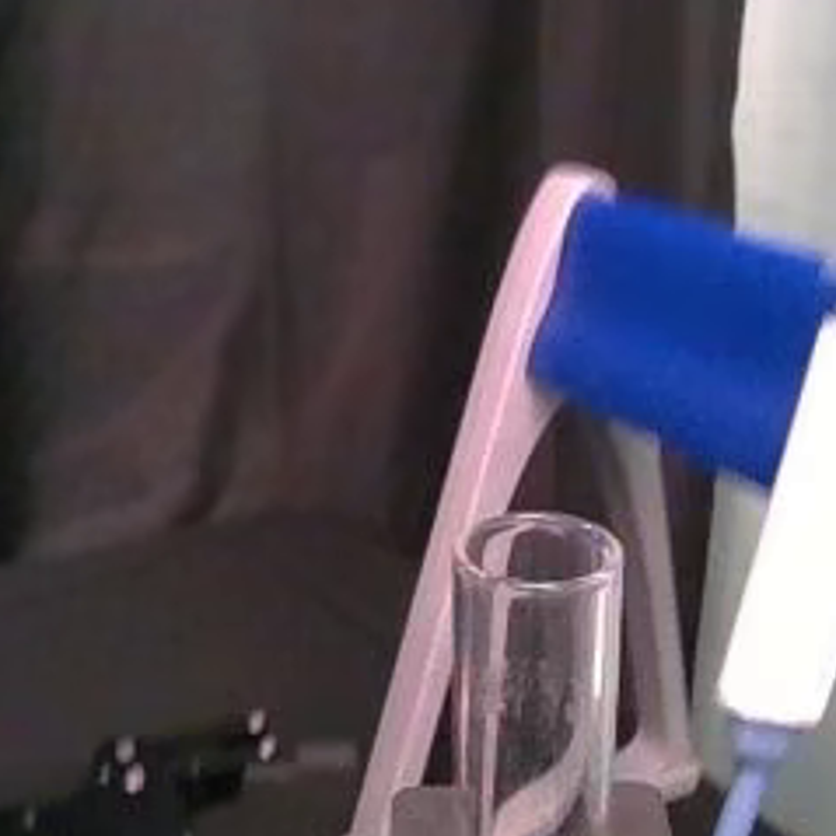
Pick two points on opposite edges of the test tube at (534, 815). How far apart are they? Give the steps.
Real span ~ 1.5 cm
Edges: (463, 815), (606, 815)
Apparent span = 606 - 463 = 143 px
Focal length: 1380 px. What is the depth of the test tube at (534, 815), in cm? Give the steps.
Depth = focal length * real span / apparent span = 1380 * 1.5 / 143 = 14.5 cm
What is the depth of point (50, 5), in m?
0.72
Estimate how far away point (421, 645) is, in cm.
52.2
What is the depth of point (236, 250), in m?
0.81
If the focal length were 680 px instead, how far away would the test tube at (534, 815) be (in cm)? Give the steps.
Depth = focal length * real span / apparent span = 680 * 1.5 / 143 = 7.1 cm
